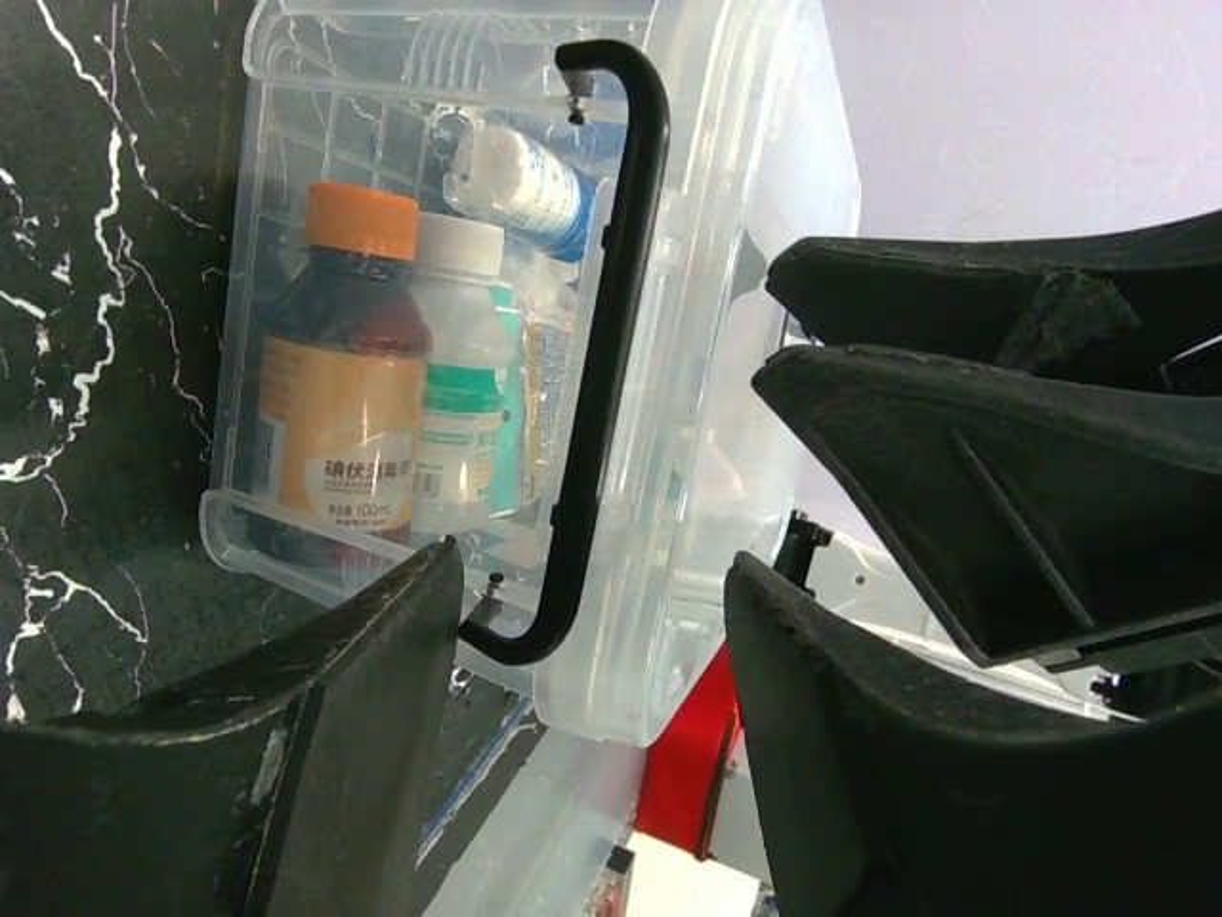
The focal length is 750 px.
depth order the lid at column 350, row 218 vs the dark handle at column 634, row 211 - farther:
The lid.
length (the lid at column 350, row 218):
3 centimetres.
